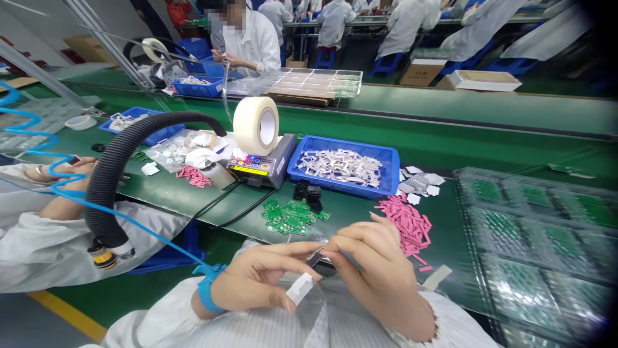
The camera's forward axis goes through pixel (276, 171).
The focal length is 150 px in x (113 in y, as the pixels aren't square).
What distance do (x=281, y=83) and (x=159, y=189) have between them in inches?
30.84

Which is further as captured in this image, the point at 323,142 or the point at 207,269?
the point at 323,142

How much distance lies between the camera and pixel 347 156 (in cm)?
43.0

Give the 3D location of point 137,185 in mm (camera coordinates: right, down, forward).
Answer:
(-433, 59, 469)

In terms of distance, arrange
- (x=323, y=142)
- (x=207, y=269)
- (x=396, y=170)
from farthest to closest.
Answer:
1. (x=323, y=142)
2. (x=396, y=170)
3. (x=207, y=269)

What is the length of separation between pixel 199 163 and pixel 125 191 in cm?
34.1

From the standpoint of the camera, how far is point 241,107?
22.9 cm

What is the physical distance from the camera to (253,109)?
22.7cm

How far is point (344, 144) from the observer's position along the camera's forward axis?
0.433 m

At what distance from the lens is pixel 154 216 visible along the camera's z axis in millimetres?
569

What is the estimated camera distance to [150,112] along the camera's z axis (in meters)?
0.618

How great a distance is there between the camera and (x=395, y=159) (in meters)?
0.375

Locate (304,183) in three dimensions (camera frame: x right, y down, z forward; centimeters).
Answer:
(7.5, 4.1, 39.3)

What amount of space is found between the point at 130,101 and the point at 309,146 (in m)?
2.492

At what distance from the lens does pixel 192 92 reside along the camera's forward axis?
794 mm

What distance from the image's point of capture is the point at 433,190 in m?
0.378

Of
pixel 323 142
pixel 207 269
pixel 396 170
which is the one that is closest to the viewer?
pixel 207 269

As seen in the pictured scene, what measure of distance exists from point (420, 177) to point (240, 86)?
3.165 ft

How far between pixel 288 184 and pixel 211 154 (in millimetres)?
227

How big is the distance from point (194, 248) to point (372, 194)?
1.052 m

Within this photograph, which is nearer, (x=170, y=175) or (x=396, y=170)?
(x=396, y=170)

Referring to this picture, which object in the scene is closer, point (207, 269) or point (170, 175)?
point (207, 269)

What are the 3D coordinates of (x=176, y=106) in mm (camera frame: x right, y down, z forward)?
(-726, -629, 1099)
